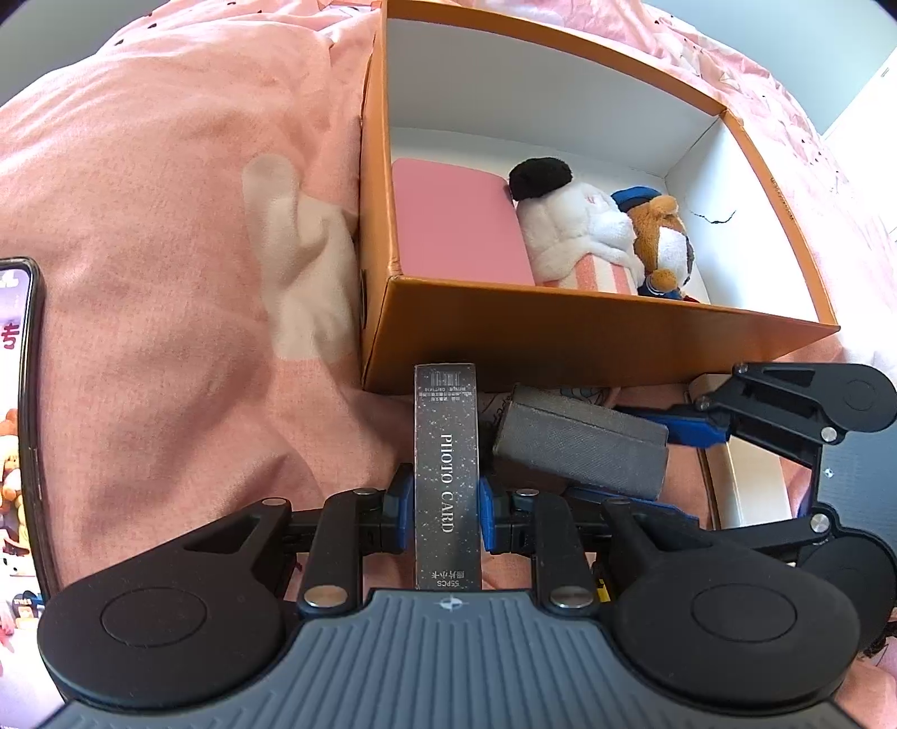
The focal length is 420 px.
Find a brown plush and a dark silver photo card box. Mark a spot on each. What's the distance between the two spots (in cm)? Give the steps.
Brown plush: at (667, 247), depth ≈ 22.3 cm
Dark silver photo card box: at (447, 449), depth ≈ 14.1 cm
Gap in the image plane ≈ 16.9 cm
Depth gap = 22.3 - 14.1 = 8.2 cm
Distance = √(gap in the image plane² + depth gap²) = √(16.9² + 8.2²) = 18.8 cm
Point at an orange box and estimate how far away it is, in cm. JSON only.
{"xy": [589, 337], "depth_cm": 15.8}
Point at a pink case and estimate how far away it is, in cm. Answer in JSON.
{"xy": [454, 225], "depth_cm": 19.5}
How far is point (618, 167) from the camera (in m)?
0.327
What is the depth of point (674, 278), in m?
0.220
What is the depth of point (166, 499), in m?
0.094
